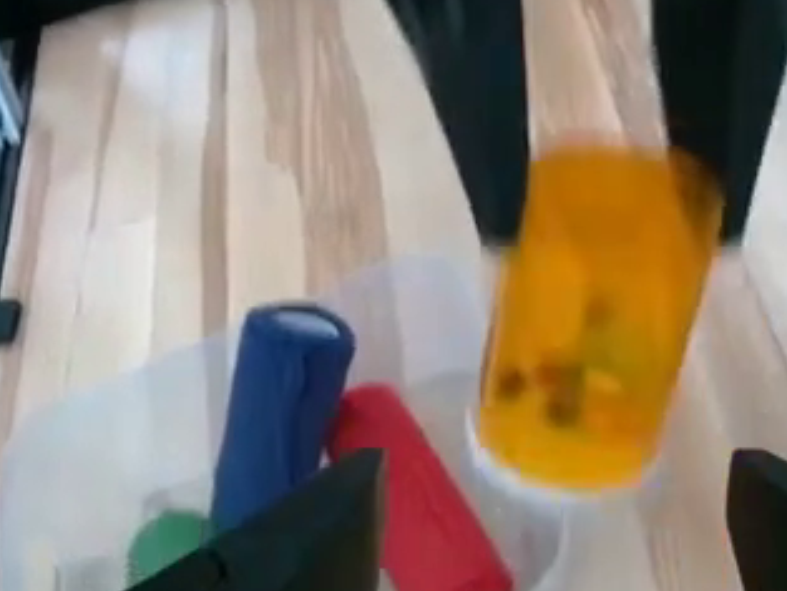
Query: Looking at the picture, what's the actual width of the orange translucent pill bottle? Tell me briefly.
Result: 3 cm or so.
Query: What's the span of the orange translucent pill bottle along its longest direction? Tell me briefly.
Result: 6 cm, roughly.
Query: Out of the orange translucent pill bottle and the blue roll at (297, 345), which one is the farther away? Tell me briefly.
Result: Looks like the blue roll.
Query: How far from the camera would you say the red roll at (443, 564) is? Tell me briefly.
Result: It's 29 cm away.
